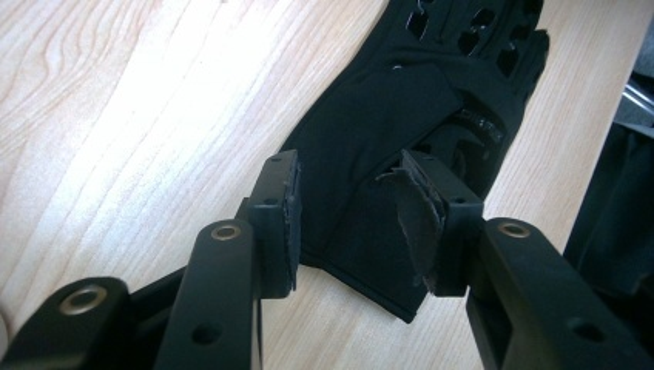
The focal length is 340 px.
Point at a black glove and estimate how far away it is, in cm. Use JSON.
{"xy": [432, 88], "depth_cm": 17.6}
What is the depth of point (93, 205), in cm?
15.4
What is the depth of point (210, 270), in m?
0.064
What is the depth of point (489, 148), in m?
0.172
